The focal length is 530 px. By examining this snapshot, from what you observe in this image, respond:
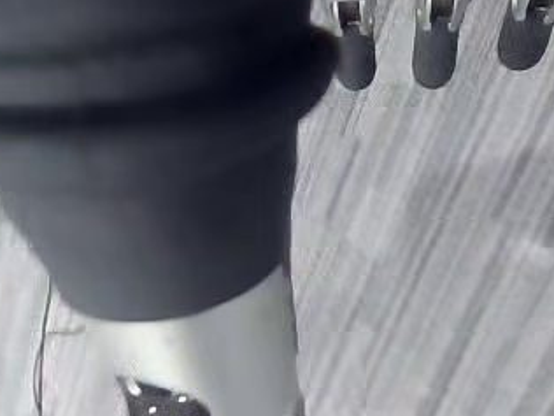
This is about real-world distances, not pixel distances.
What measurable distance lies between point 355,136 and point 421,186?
0.481ft

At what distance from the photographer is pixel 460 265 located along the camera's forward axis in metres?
0.694

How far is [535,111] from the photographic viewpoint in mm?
631

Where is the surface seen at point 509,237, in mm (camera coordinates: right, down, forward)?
(299, 39, 647)

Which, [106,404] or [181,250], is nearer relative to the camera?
[181,250]

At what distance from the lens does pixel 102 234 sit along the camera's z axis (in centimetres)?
5.6

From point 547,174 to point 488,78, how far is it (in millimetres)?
154

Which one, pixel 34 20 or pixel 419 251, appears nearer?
pixel 34 20

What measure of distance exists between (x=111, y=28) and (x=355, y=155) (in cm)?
79.2

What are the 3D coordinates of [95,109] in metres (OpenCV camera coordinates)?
(-0.016, -0.009, 0.051)

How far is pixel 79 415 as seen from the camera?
1348mm

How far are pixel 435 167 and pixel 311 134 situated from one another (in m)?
0.242

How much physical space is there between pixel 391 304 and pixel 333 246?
0.453 ft

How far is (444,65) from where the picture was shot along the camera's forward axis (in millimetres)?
181

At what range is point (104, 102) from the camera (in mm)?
51

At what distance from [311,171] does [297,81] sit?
2.729 feet

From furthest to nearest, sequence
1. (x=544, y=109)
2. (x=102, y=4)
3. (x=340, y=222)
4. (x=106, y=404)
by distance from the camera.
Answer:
(x=106, y=404)
(x=340, y=222)
(x=544, y=109)
(x=102, y=4)

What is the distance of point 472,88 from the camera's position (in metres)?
0.692

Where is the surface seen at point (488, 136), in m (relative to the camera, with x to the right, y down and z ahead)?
(0.280, -0.096, 0.672)

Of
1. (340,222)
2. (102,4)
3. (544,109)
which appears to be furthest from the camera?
(340,222)

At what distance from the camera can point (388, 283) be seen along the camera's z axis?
77.2 cm

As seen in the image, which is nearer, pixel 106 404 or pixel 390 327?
pixel 390 327

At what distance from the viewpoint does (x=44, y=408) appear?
4.787ft
